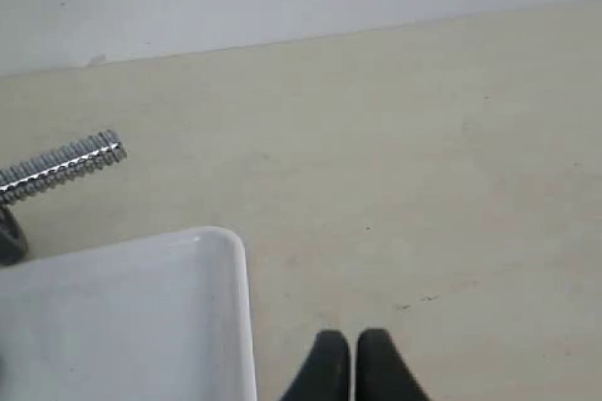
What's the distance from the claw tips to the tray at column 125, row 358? 257 millimeters.
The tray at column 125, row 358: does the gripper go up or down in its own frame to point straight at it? Down.
